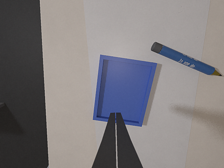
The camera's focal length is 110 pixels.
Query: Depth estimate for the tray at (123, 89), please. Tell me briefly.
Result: The estimated depth of the tray at (123, 89) from the camera is 232 mm.
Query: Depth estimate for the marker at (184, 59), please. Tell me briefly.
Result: The estimated depth of the marker at (184, 59) from the camera is 201 mm.
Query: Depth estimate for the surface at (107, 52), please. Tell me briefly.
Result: The estimated depth of the surface at (107, 52) from the camera is 217 mm.
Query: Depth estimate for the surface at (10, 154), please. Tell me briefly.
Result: The estimated depth of the surface at (10, 154) from the camera is 1454 mm.
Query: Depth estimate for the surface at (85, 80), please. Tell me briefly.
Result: The estimated depth of the surface at (85, 80) from the camera is 233 mm.
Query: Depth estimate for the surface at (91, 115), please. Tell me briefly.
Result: The estimated depth of the surface at (91, 115) from the camera is 253 mm.
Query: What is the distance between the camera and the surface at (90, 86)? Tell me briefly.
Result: Looking through the camera, the surface at (90, 86) is about 236 mm away.
